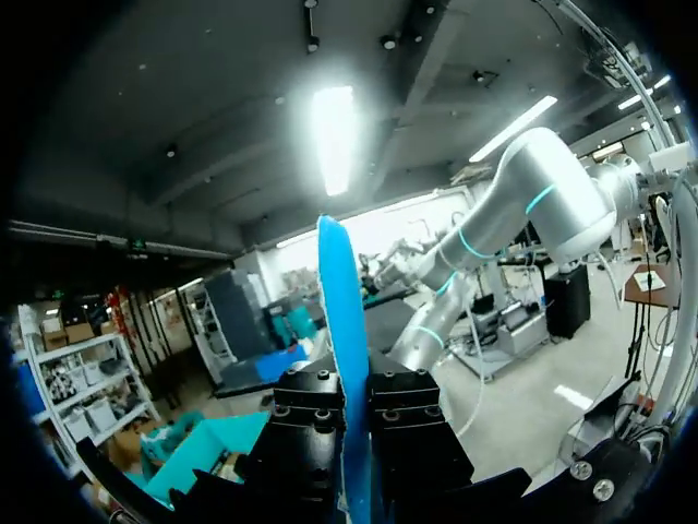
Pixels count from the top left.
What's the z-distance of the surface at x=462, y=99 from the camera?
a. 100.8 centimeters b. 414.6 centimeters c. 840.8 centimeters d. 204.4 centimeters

d

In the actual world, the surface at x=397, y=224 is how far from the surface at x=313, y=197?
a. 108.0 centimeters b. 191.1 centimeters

b

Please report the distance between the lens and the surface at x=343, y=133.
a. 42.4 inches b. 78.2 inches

b

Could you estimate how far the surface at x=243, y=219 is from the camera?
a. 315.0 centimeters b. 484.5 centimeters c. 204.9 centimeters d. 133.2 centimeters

b

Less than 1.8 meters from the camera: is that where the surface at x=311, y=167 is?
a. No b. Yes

a

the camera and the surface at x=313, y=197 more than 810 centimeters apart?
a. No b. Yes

a

